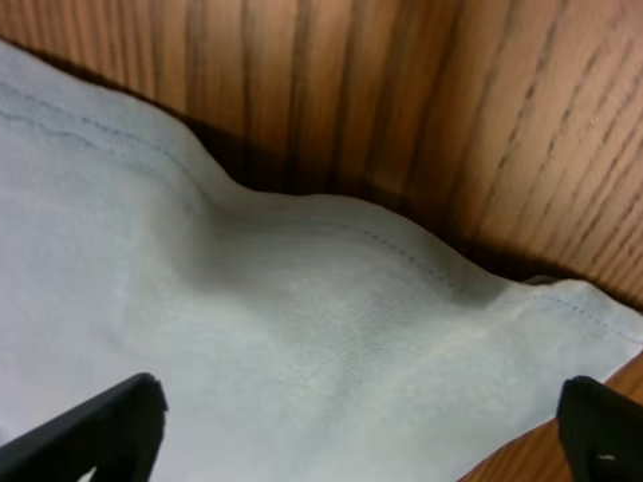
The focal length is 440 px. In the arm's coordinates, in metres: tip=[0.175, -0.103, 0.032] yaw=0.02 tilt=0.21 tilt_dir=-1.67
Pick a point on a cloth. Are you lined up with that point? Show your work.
Cloth: pixel (356, 362)
Where the gripper would land: (364, 271)
Gap right in the image ≈ -0.002 m
Gap up in the image ≈ -0.041 m
Image right, in the arm's axes = (cos(yaw), sin(yaw)) = (cos(0.02), sin(0.02)) = (1.000, 0.020)
Image up, in the arm's axes = (-sin(yaw), cos(yaw)) = (-0.020, 1.000)
Move = gap right × image right + gap up × image up = -0.002 × (1.000, 0.020) + (-0.041) × (-0.020, 1.000) = (-0.001, -0.041) m
New position = tip + move = (0.175, -0.103) + (-0.001, -0.041) = (0.174, -0.144) m
Distance to move = √((-0.001)² + (-0.041)²) = 0.041 m
Lined up (within 0.02 m)? 0.041 ≥ 0.02, so no
